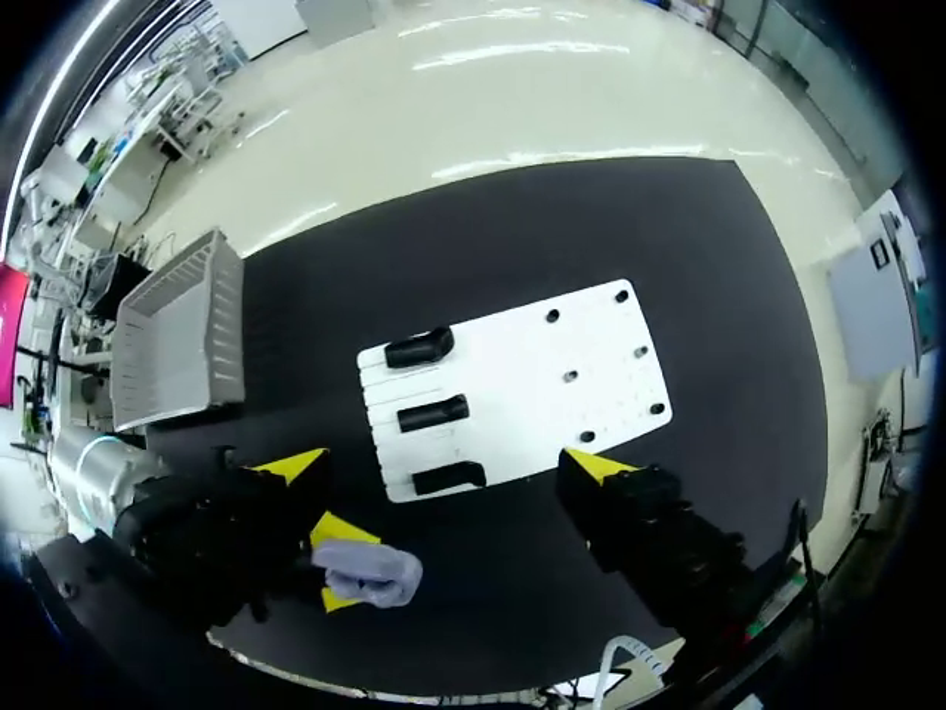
Say which is nearer to the lens: the board at column 516, row 370 or the case at column 368, row 576. -> The case.
What would you say the width of the board at column 516, row 370 is? -> 0.159 m.
Tell me how far it is between the board at column 516, row 370 and the case at column 368, row 576. -> 0.221 m.
